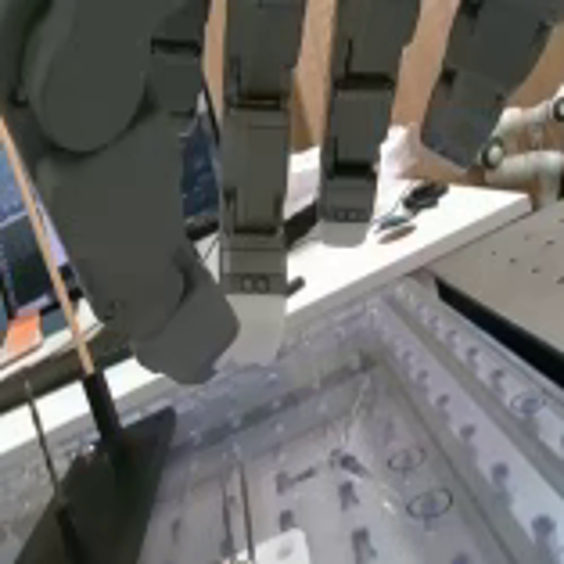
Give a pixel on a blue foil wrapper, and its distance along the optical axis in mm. No blue foil wrapper in view, so I can't say.
Give the depth of the surface at (350, 382) relative to the camera. In mm, please. It's 270 mm away.
Does the photo show a black bar? Return a boolean. true
